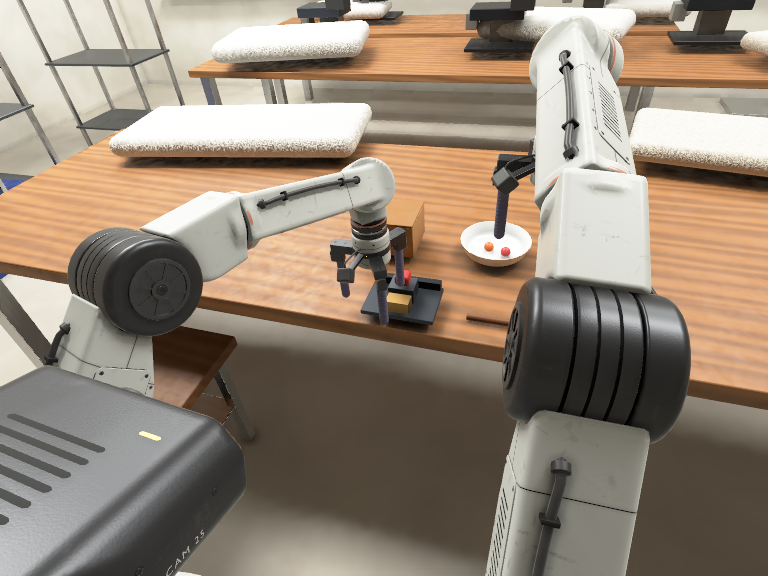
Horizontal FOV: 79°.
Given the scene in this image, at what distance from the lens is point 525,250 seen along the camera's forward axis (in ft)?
3.921

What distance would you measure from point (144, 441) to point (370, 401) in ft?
5.514

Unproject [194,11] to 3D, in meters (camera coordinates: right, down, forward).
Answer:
(-2.042, -2.980, 4.984)

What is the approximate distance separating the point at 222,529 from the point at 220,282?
0.848 meters

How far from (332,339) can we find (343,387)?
28.6 cm

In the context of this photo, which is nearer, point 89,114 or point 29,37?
point 29,37

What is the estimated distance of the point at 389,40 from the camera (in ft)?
11.040

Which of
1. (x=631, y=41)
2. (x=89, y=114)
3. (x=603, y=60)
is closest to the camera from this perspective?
(x=603, y=60)

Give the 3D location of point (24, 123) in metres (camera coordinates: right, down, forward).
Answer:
(-3.442, -1.575, 4.428)

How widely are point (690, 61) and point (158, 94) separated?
523.0 cm

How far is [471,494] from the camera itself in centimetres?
153.1

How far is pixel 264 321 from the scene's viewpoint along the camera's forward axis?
7.382ft

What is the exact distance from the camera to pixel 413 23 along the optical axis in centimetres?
381.8

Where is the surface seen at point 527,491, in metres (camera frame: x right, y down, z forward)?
(0.092, 0.131, 0.297)

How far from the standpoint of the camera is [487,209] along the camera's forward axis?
141.6 centimetres

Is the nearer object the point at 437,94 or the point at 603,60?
the point at 603,60

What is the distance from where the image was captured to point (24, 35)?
14.171ft

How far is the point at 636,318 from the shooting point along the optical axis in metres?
0.288

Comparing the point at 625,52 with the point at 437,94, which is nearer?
the point at 625,52

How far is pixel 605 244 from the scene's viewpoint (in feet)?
1.065

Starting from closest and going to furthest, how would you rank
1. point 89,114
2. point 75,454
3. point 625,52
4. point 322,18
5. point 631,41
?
point 75,454 → point 625,52 → point 631,41 → point 322,18 → point 89,114

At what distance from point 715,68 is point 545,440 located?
114.28 inches

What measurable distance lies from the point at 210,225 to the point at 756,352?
3.425 feet
